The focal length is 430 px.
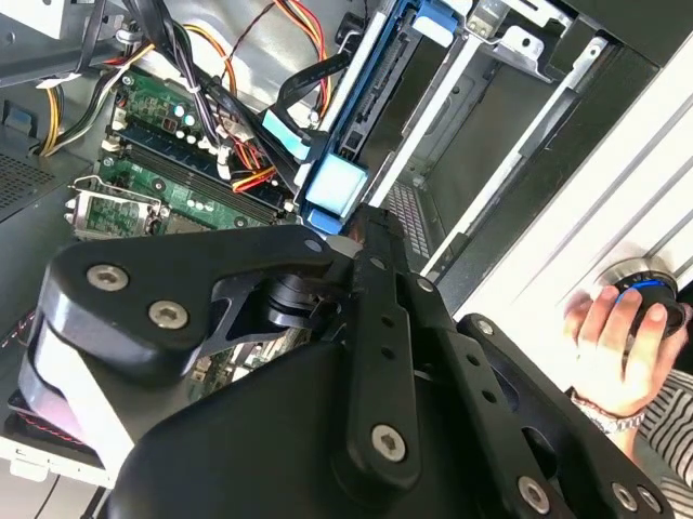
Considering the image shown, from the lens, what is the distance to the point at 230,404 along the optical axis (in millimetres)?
64

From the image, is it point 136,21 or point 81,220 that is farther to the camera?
point 81,220

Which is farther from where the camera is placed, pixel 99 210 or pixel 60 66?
pixel 99 210

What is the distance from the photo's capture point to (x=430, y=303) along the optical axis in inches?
4.70

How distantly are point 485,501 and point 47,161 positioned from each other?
39.5 cm

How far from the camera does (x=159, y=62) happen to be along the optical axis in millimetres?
318

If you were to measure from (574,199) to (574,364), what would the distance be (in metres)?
0.183

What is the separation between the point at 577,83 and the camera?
17.1 centimetres

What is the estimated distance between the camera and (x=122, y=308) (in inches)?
2.66

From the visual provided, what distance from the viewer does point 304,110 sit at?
13.49 inches

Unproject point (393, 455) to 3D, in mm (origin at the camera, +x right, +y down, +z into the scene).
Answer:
(7, 29, 62)

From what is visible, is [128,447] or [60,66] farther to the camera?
[60,66]

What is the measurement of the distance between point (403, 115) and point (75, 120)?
0.951 feet

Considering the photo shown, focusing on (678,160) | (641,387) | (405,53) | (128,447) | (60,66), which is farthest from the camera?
(641,387)

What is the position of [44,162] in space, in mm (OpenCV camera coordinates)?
(-238, -75, 337)

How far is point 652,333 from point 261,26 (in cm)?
40.3

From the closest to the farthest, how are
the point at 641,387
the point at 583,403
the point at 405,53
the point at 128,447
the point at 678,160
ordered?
the point at 128,447 < the point at 405,53 < the point at 678,160 < the point at 641,387 < the point at 583,403

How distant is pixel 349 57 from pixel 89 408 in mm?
219

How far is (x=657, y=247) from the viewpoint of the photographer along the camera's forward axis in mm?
399

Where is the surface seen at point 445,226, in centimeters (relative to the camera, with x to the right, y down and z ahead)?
(6.7, -2.1, 28.5)

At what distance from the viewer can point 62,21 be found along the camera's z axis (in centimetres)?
17.4

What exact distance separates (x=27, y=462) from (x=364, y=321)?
14.06 inches

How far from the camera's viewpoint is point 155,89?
32.5 centimetres
